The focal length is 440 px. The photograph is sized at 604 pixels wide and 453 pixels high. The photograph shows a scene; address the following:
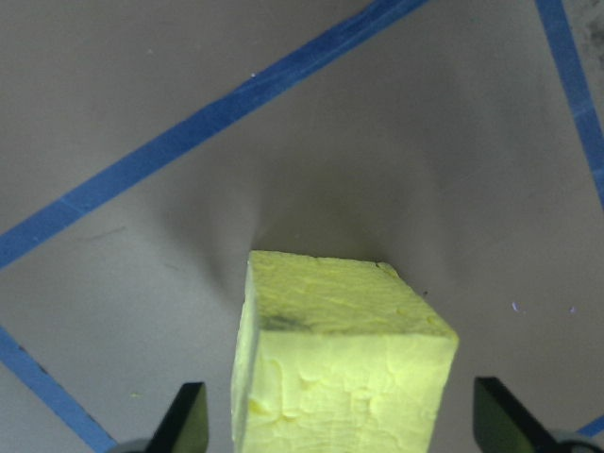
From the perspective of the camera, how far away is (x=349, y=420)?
0.123m

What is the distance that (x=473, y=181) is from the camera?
18.1cm

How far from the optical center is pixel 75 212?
6.27 inches

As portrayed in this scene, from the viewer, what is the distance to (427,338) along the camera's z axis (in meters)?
0.121

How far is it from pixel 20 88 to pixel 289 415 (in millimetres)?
136

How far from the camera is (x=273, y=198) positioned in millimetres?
170

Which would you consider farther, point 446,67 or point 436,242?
point 436,242

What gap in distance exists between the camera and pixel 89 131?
152 millimetres

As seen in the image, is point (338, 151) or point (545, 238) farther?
point (545, 238)

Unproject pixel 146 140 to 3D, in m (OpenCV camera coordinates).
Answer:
(-0.057, -0.031, 0.156)

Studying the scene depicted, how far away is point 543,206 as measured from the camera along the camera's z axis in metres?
0.190

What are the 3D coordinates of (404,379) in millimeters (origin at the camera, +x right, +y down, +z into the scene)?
(28, 43, 122)

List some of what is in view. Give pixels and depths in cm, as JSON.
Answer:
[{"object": "rough yellow foam block", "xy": [340, 363], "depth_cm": 11.7}]

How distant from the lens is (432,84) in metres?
0.167

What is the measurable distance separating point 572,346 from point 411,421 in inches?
5.32

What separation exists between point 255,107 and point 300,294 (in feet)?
0.231

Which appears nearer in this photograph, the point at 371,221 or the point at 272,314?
the point at 272,314

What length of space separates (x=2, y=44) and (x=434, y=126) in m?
0.154
